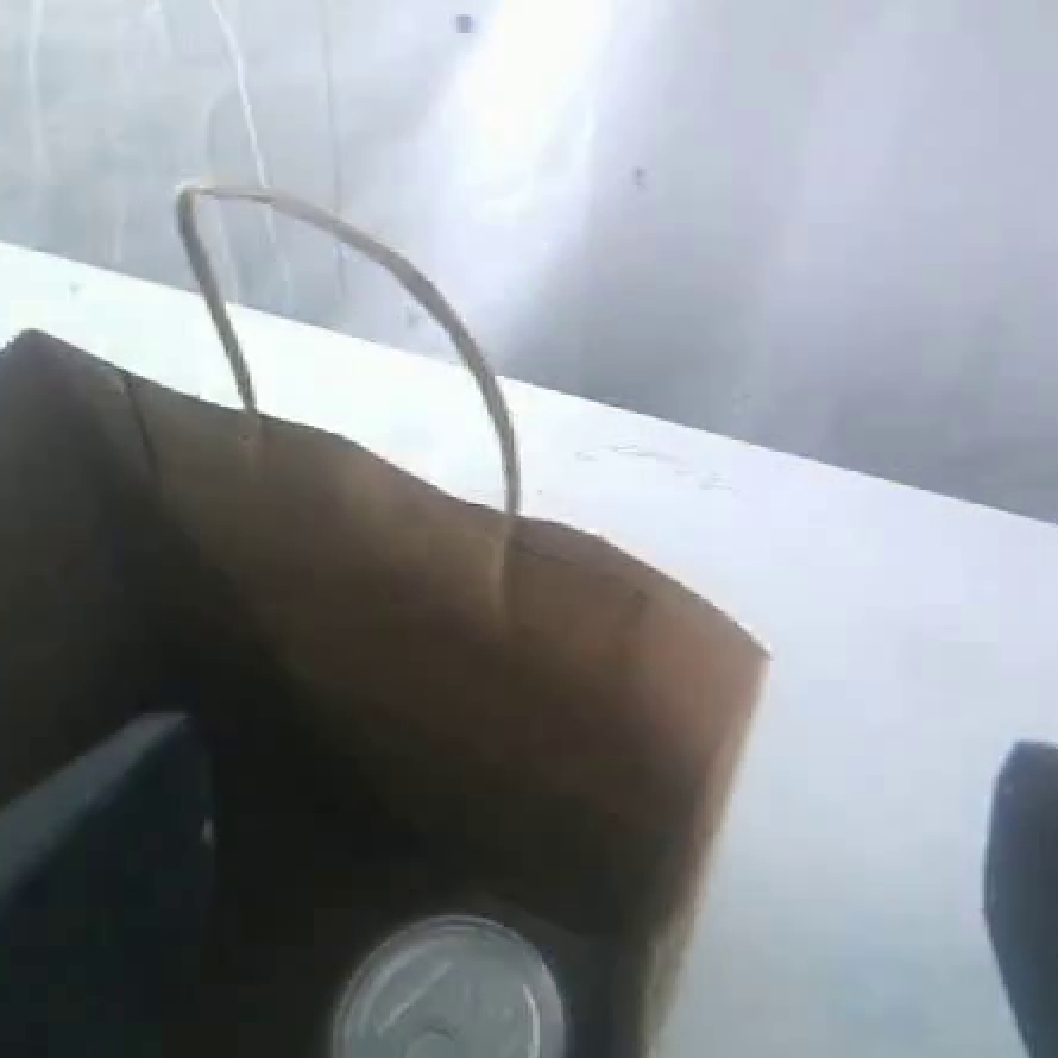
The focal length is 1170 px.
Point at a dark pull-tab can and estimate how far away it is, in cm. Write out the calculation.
Location: (448, 1030)
Endpoints: (331, 1024), (564, 1024)
Span in pixels = 564 - 331 = 233 px
True span ≈ 8.9 cm
Depth = focal length * true span / span in pixels = 1170 * 8.9 / 233 = 44.7 cm
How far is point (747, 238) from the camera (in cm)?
66.7
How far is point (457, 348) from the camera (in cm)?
78.3
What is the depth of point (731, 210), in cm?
65.4
